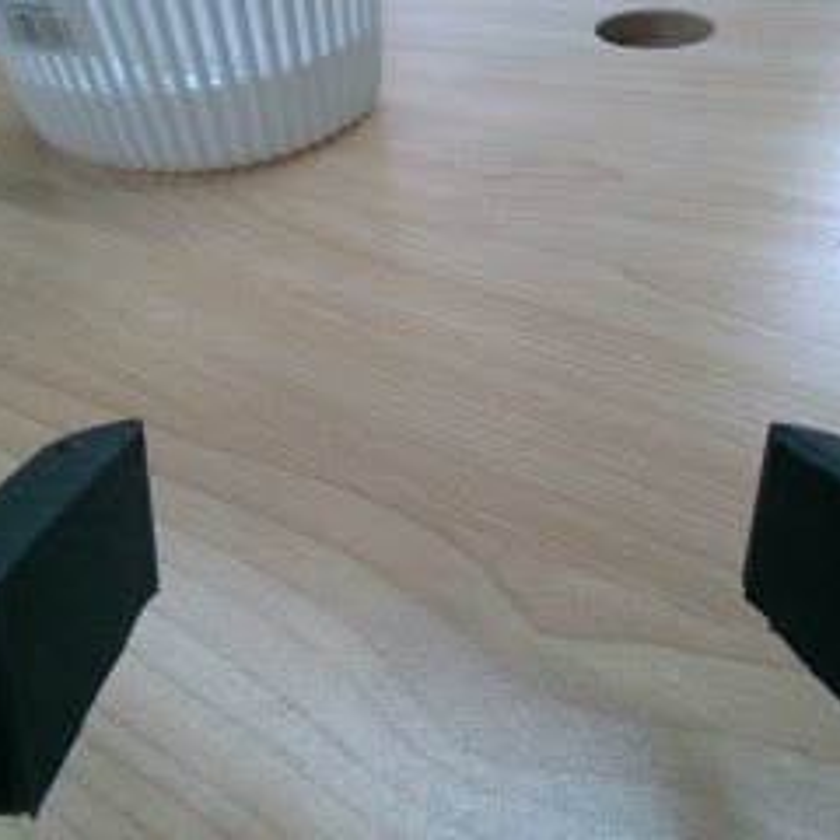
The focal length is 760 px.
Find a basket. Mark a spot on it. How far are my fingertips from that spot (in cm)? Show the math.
Where the fingertips would meet: at (443, 463), depth ≈ 11.2 cm
Basket: at (187, 78), depth ≈ 24.2 cm
Ahead = object depth - fingertip depth = 24.2 - 11.2 = 13.0 cm
Right of the fingertips ≈ -7.1 cm
Down from the fingertips ≈ -11.5 cm
Total distance = sqrt(ahead^2 + right^2 + down^2) = sqrt(13.0^2 + (-7.1)^2 + (-11.5)^2) = 18.8 cm
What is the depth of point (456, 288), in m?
0.208
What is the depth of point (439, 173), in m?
0.255
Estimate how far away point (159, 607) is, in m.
0.145
